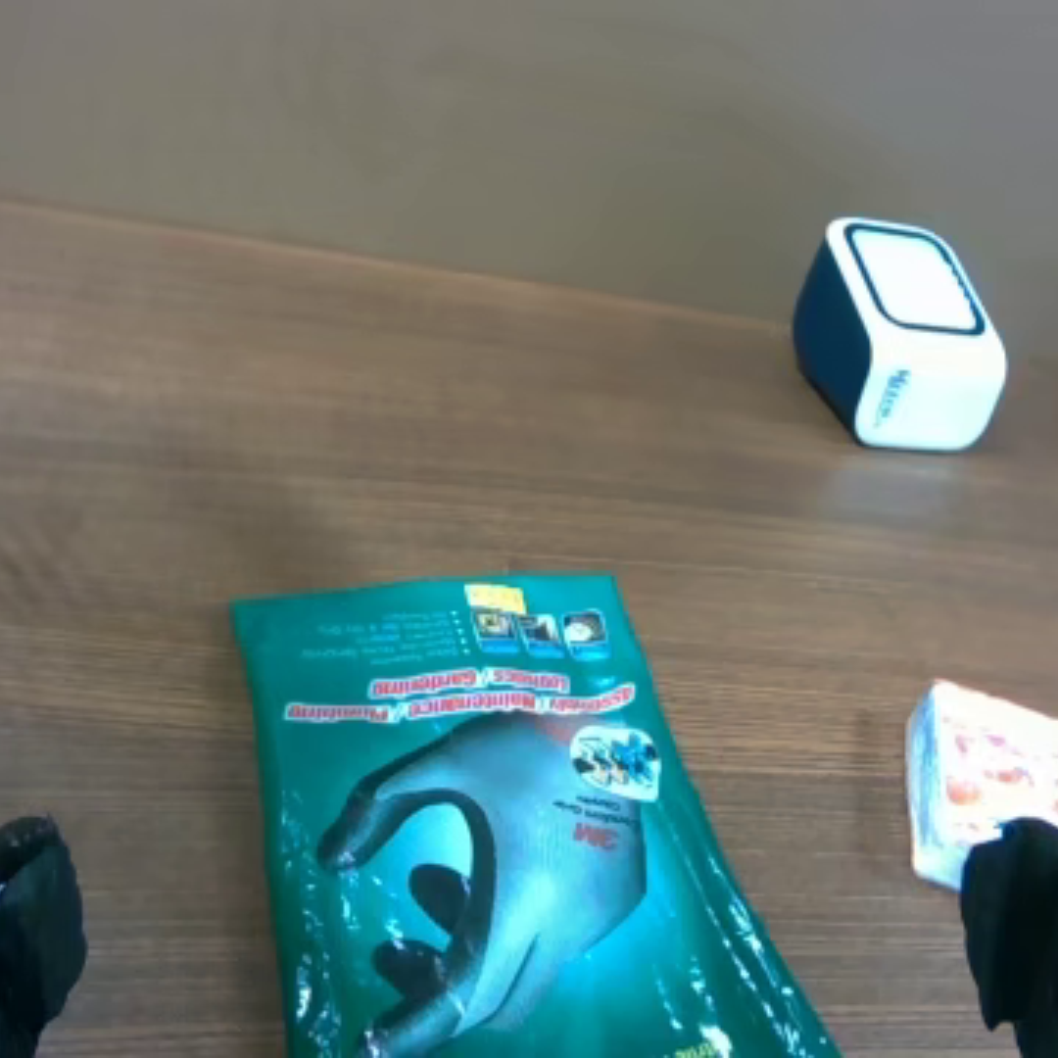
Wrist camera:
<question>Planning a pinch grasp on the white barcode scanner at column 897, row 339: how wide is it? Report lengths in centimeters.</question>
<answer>12.0</answer>
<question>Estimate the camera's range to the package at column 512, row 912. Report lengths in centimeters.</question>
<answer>24.7</answer>
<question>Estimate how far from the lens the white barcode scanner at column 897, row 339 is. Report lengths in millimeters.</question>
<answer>505</answer>
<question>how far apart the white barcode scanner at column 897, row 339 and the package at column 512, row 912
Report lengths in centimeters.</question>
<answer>38.2</answer>
